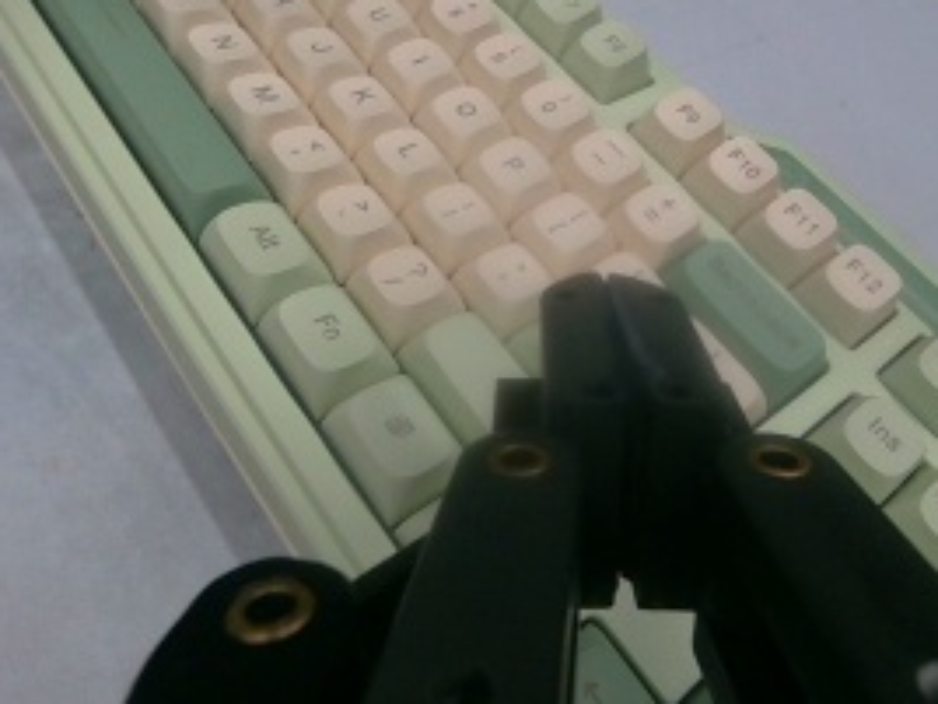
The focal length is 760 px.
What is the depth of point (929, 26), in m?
0.333
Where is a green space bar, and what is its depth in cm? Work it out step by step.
Pixel: (201, 169)
Edges: (86, 77), (153, 32)
Span in pixels = sqrt((153 - 86)^2 + (77 - 32)^2) = 81 px
True span ≈ 1.7 cm
Depth = focal length * true span / span in pixels = 760 * 1.7 / 81 = 16.0 cm
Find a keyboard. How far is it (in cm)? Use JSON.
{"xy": [369, 131], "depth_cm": 16.9}
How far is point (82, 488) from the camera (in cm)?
13.8
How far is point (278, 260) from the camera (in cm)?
14.3
